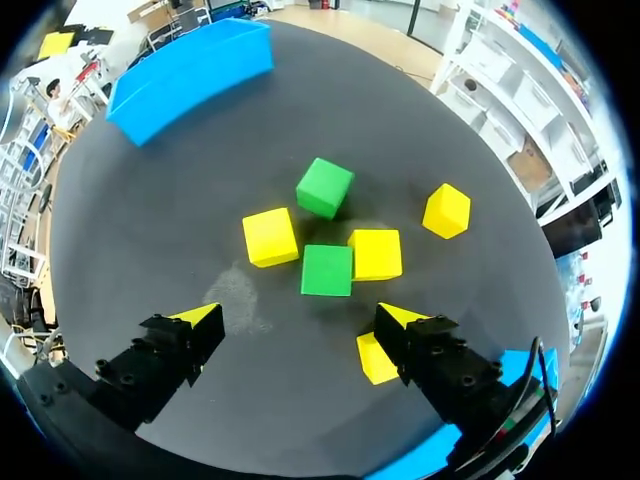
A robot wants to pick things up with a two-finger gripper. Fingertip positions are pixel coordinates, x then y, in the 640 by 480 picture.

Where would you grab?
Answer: [[416, 197], [467, 231]]

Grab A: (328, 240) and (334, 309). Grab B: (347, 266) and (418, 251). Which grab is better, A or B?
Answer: A

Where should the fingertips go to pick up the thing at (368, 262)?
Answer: [[346, 224], [349, 312]]

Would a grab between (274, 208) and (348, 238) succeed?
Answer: No

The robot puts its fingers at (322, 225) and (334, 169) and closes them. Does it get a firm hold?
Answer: Yes

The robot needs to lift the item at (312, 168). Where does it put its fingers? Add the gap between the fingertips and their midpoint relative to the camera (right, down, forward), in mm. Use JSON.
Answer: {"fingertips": [[294, 181], [356, 209]], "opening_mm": 53, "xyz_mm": [13, -29, 157]}

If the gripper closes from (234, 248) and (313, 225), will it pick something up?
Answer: Yes

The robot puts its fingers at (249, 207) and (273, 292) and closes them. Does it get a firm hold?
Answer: Yes

